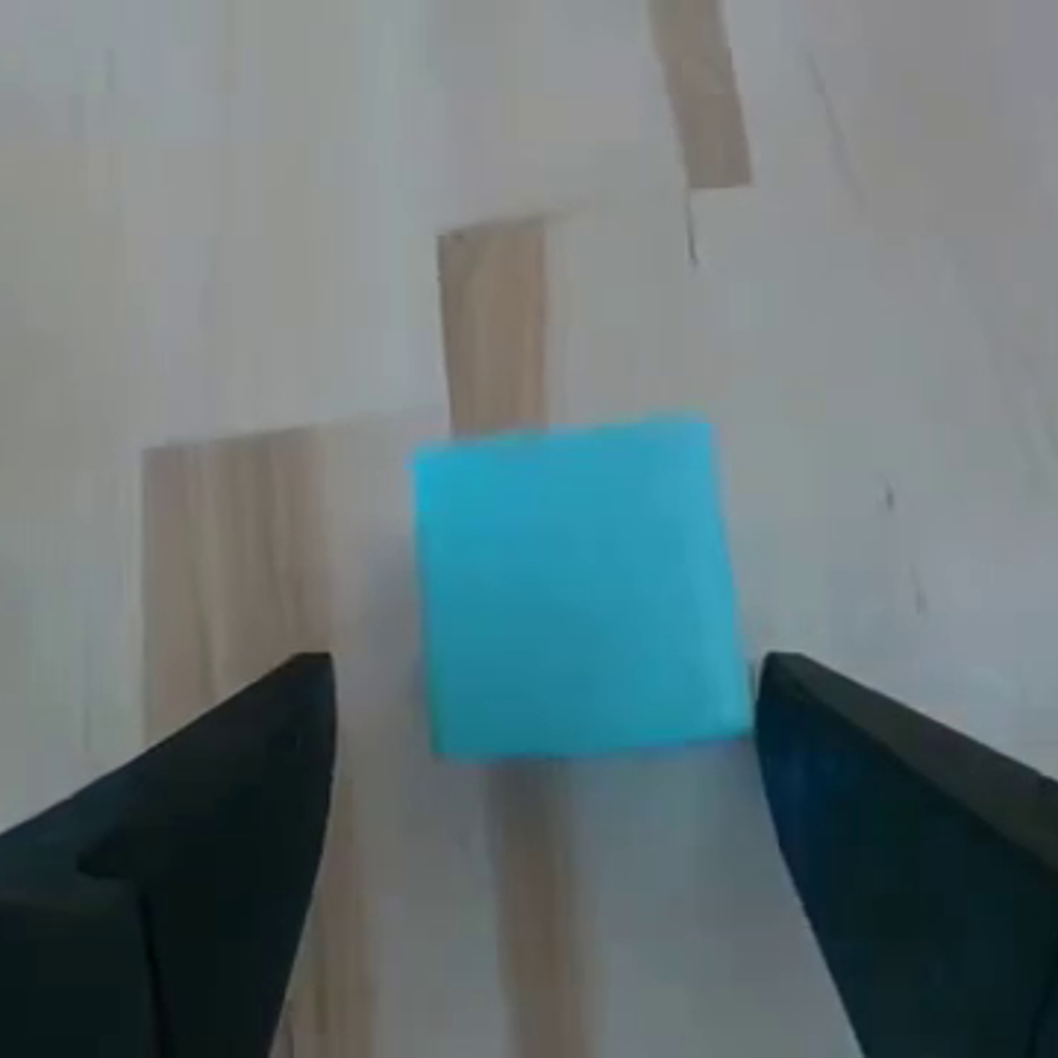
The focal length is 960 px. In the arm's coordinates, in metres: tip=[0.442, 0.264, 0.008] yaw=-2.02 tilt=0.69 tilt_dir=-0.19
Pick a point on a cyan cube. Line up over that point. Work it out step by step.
Cyan cube: pixel (583, 645)
Going straight down, the gripper lands at: (557, 697)
Gap right in the image ≈ 0.005 m
Gap up in the image ≈ 0.001 m
Image right, in the arm's axes = (cos(yaw), sin(yaw)) = (cos(-2.02), sin(-2.02)) = (-0.434, -0.901)
Image up, in the arm's axes = (-sin(yaw), cos(yaw)) = (0.901, -0.434)
Move = gap right · image right + gap up · image up = 0.005 · (-0.434, -0.901) + 0.001 · (0.901, -0.434) = (-0.001, -0.005) m
Goal = tip + move = (0.442, 0.264) + (-0.001, -0.005) = (0.441, 0.259) m
Distance to move = √((-0.001)² + (-0.005)²) = 0.005 m
Lined up to begin with (within 0.02 m)? 0.005 < 0.02, so yes
